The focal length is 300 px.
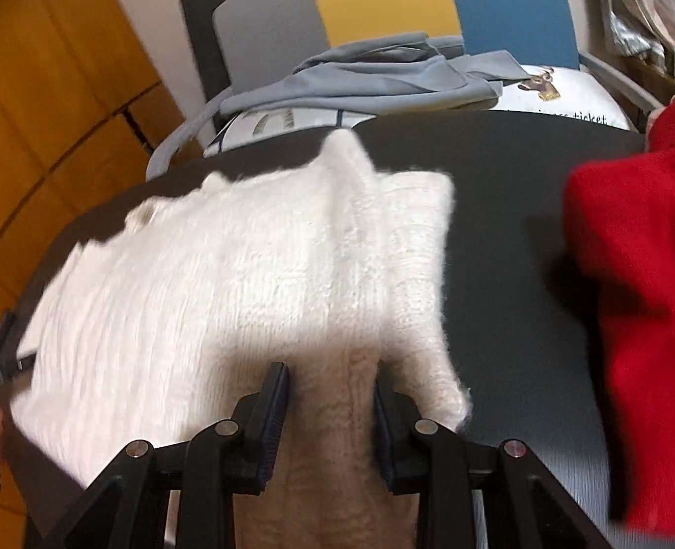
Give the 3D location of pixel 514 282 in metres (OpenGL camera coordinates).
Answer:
(0.099, -0.003, -0.149)

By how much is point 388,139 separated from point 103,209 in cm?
57.1

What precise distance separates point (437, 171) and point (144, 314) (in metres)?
0.245

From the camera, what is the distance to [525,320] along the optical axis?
133 mm

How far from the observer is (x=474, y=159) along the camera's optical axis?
8.95 inches

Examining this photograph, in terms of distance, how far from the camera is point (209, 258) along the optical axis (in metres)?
0.192

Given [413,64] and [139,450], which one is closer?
[139,450]

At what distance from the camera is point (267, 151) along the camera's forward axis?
0.345m

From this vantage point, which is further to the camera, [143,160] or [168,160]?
[143,160]

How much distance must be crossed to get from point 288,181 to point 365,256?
109 mm

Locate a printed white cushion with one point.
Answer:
(563,97)

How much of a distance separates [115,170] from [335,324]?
4.106 ft

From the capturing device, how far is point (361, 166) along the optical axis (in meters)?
0.222

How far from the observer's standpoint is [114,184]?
92.2 centimetres

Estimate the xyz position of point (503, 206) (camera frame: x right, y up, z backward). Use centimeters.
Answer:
(11.7, 4.9, -18.7)

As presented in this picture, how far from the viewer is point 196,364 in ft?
0.464

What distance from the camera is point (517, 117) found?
0.855 ft

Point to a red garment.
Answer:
(650, 290)

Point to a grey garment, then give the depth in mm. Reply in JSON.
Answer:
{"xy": [370, 77], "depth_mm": 588}
